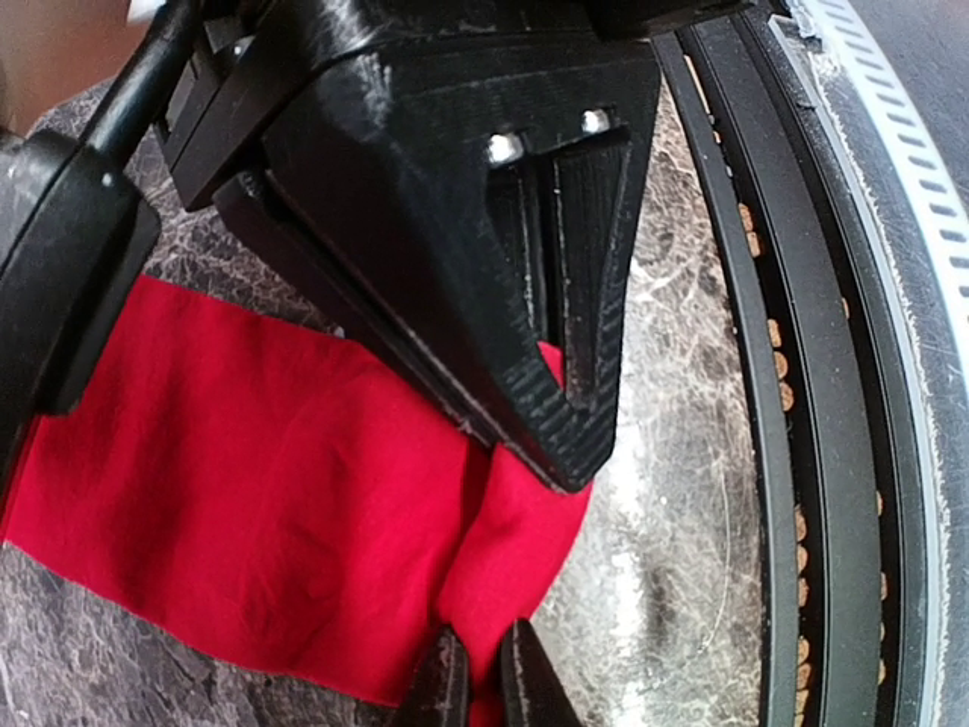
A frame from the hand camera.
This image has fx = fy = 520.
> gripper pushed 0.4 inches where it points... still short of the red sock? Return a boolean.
true
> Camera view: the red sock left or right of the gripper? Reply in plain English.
Left, that's it.
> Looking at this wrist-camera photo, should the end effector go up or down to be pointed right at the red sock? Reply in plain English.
Looks like up.
